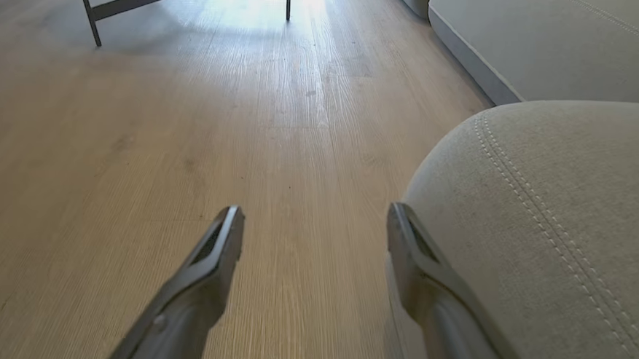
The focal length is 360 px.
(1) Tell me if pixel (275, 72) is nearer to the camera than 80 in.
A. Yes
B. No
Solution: A
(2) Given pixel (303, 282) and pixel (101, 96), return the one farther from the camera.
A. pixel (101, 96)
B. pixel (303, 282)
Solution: A
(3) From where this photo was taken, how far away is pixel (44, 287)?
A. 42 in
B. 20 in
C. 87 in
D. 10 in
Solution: B
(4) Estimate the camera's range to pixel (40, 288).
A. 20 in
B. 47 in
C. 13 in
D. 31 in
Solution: A
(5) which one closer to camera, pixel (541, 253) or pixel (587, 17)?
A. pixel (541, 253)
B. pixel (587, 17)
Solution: A
